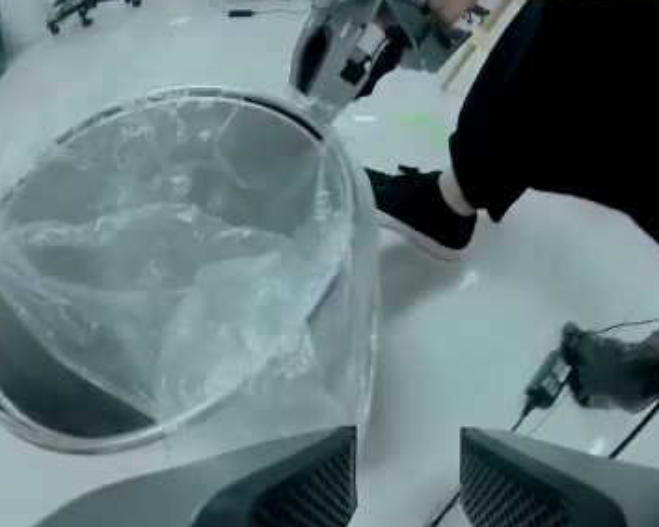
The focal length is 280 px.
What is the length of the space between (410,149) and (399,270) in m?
0.376

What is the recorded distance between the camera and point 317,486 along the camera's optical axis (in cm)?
8.3

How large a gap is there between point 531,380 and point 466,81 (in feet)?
3.963

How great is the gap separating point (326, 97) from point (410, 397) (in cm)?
39.9

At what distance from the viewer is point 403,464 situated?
336 mm

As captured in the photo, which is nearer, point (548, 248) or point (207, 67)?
point (548, 248)

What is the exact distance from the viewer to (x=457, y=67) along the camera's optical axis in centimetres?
97.2

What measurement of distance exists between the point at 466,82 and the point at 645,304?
3.645 ft

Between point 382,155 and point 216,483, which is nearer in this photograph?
point 216,483

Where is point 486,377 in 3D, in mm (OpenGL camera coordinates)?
(264, -196, -404)

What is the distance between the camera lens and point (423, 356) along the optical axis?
16.48 inches

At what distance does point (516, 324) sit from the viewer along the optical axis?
459 millimetres

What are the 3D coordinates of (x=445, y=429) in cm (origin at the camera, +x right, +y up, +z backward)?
(16.9, -25.6, -35.9)

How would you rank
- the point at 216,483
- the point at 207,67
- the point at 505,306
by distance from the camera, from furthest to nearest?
the point at 207,67 > the point at 505,306 > the point at 216,483

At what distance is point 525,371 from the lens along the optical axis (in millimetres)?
412

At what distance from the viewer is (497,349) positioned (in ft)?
1.416

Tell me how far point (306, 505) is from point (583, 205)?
43.45 inches

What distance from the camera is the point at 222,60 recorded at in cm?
84.4

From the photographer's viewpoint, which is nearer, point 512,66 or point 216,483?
point 216,483

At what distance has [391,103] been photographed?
80.4 cm

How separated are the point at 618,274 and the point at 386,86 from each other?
0.979m

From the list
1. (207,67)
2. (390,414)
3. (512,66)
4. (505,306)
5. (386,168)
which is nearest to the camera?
(512,66)

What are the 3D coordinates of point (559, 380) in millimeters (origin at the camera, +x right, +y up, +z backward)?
(419, -216, -378)
